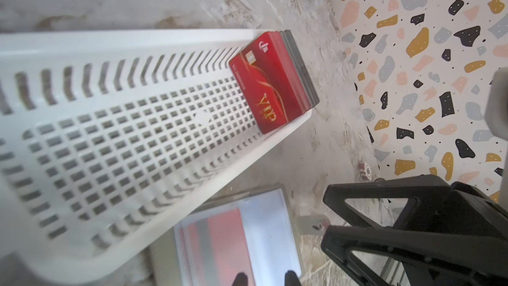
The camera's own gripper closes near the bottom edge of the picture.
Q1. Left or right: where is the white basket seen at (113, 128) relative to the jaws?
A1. left

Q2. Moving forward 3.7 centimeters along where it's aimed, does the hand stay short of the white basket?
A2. yes

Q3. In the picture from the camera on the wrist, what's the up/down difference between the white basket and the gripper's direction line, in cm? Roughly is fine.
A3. up: 4 centimeters

